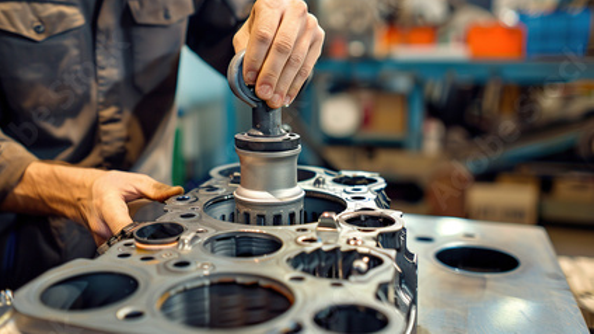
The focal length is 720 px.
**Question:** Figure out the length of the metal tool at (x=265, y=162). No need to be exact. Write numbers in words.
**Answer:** Seventeen centimetres.

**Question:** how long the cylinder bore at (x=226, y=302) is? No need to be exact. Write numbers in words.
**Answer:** Eleven centimetres.

